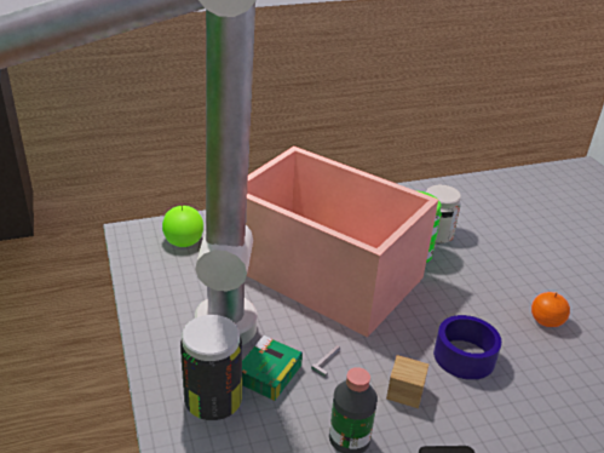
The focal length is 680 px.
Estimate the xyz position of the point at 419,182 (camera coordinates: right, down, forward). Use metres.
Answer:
(0.261, -0.099, 1.551)

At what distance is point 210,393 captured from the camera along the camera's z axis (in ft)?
3.041

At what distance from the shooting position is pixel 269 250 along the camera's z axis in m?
1.173

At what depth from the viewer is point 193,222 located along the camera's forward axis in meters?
1.266

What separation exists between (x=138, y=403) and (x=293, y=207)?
0.534m

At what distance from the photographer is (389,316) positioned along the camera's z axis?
1.175 metres

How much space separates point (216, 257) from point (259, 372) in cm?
18.5

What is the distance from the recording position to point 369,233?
1278 millimetres

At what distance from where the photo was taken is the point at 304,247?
3.674 ft

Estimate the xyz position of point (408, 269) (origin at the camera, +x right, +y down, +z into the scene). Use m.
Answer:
(0.180, 0.074, 1.177)

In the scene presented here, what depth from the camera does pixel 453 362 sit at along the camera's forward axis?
105.9 cm

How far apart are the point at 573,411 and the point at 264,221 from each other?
55.1cm

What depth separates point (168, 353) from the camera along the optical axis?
107.1 cm

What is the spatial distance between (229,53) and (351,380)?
17.34 inches

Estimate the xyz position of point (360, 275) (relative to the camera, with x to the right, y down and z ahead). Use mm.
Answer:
(90, 77, 1076)

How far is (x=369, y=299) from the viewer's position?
1087 mm
